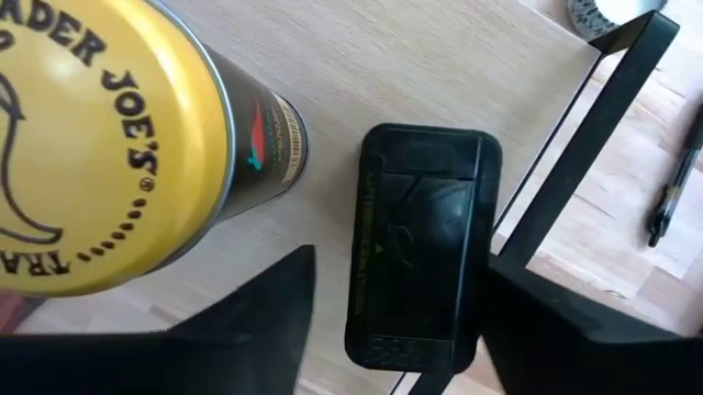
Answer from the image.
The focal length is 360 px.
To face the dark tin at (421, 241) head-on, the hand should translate 0.004 m to the right and 0.016 m up.
